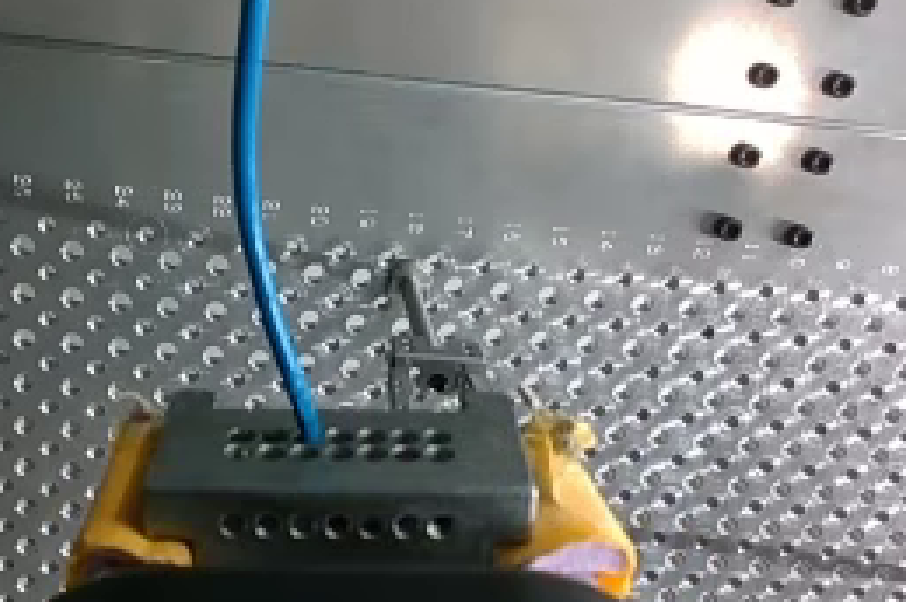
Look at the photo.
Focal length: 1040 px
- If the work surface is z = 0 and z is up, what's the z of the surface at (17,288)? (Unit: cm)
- approximately 0.0 cm
